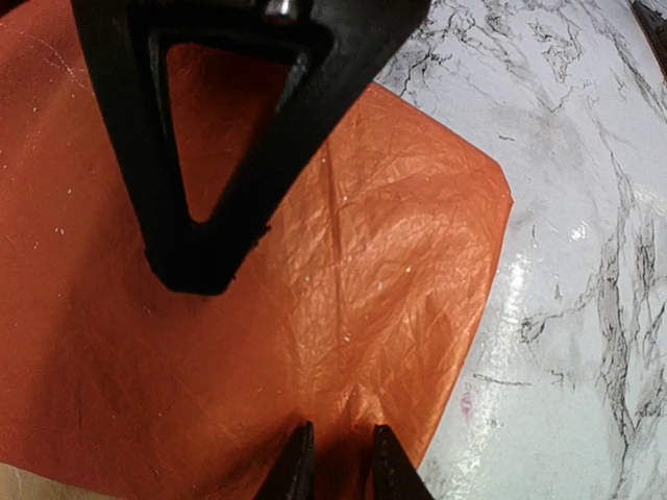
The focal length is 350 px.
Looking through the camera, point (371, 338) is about 10.0 cm away.
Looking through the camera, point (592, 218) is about 12.7 cm away.
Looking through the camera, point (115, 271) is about 10.8 cm away.
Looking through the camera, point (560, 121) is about 14.6 cm away.
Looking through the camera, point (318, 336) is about 10.0 cm away.
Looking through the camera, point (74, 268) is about 10.8 cm away.
